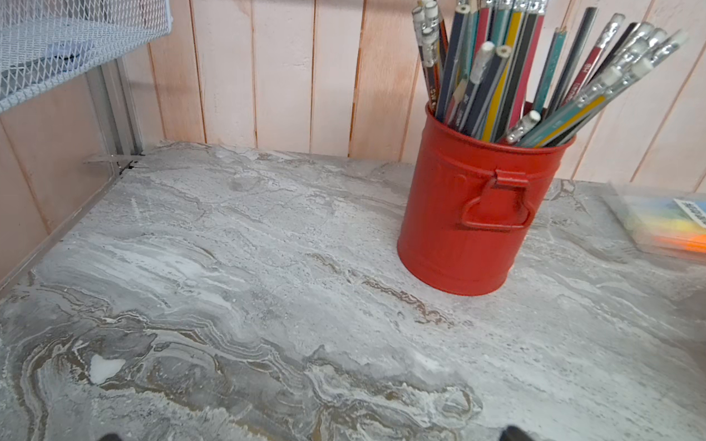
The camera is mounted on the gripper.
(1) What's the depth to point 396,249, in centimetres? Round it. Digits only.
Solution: 33
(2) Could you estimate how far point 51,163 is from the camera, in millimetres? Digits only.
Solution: 358
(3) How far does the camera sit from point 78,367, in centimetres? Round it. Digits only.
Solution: 21
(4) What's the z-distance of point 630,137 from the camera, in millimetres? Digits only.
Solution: 482
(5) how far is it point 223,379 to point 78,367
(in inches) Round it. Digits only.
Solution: 4
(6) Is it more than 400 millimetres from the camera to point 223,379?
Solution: no
